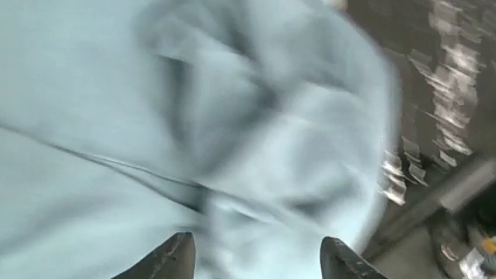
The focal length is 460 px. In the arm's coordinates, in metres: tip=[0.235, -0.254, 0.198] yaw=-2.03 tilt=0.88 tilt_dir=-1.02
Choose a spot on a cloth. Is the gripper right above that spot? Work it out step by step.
Cloth: pixel (119, 100)
Where the gripper would land: (111, 176)
Offset right in the picture ≈ 0.007 m
Offset up in the picture ≈ 0.049 m
Picture right, in the arm's axes = (cos(yaw), sin(yaw)) = (cos(-2.03), sin(-2.03)) = (-0.443, -0.896)
Picture up, in the arm's axes = (-sin(yaw), cos(yaw)) = (0.896, -0.443)
Move = offset right × picture right + offset up × picture up = 0.007 × (-0.443, -0.896) + 0.049 × (0.896, -0.443) = (0.041, -0.028) m
Goal = tip + move = (0.235, -0.254) + (0.041, -0.028) = (0.276, -0.282) m
Length of the move = √(0.041² + (-0.028)²) = 0.050 m
Lined up (within 0.02 m)? 0.050 ≥ 0.02, so no
